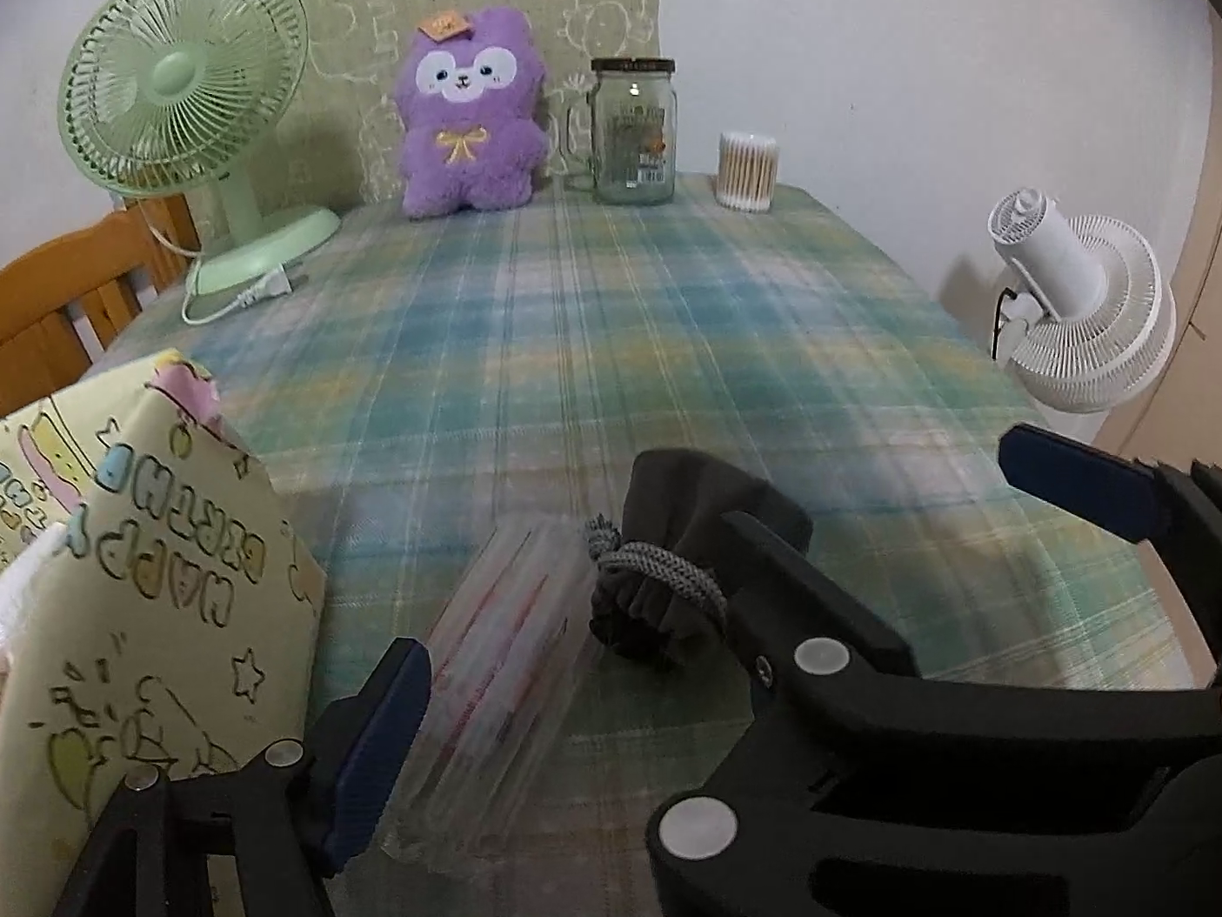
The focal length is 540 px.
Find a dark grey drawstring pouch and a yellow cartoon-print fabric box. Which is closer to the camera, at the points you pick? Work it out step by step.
Dark grey drawstring pouch: at (656, 603), depth ≈ 12.5 cm
Yellow cartoon-print fabric box: at (172, 619), depth ≈ 8.1 cm
Comparison: 8.1 < 12.5
Answer: yellow cartoon-print fabric box
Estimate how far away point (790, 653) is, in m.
0.065
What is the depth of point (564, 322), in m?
0.278
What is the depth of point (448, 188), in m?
0.399
